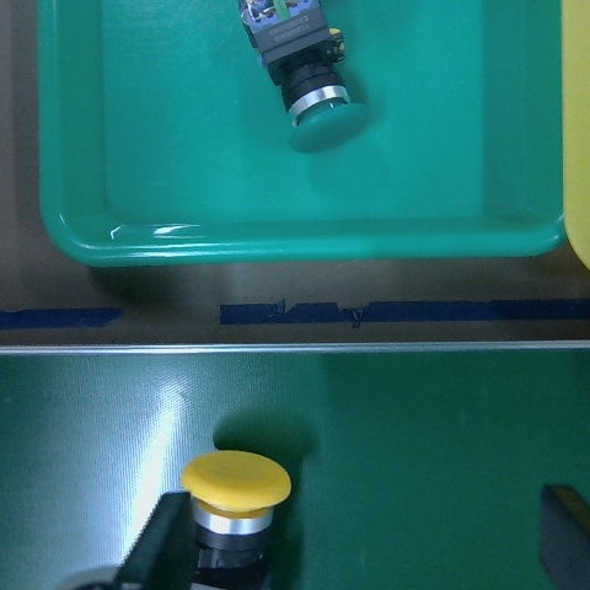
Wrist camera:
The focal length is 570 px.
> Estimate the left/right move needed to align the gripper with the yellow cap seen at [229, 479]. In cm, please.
That's 4.4 centimeters to the left.
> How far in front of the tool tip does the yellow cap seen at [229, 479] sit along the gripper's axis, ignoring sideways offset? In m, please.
Looks like 0.040 meters.
